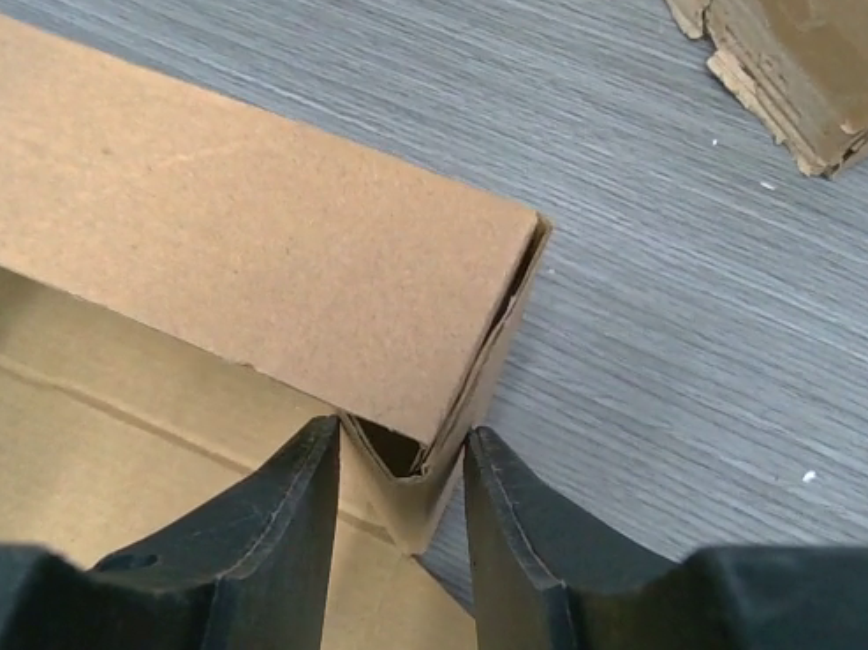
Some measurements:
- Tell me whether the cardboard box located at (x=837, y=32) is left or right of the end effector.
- The cardboard box located at (x=837, y=32)? right.
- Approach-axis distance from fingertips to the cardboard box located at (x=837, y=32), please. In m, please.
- 0.10 m from the fingertips.
